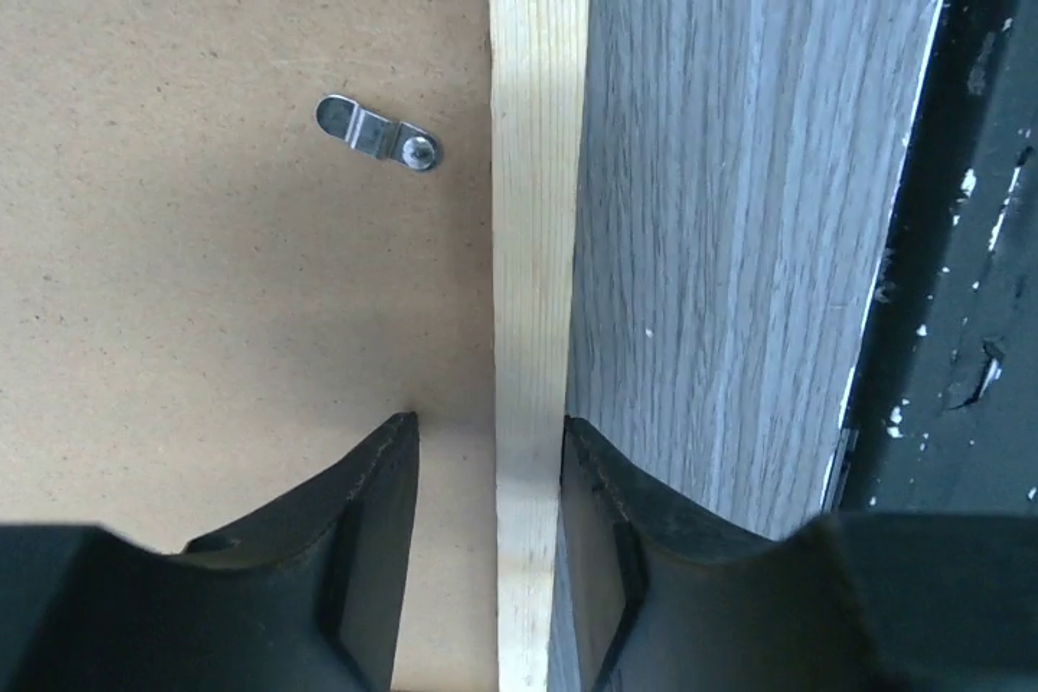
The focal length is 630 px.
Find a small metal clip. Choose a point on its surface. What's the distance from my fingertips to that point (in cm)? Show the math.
Where the fingertips would meet: at (485, 425), depth ≈ 14.9 cm
Small metal clip: at (382, 137), depth ≈ 12.0 cm
Ahead = object depth - fingertip depth = 12.0 - 14.9 = -2.9 cm
Right of the fingertips ≈ -1.9 cm
Down from the fingertips ≈ -5.9 cm
Total distance = √(ahead² + right² + down²) = √((-2.9)² + (-1.9)² + (-5.9)²) = 6.8 cm
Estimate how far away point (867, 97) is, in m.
0.111
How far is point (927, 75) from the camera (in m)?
0.109
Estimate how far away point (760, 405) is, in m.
0.150
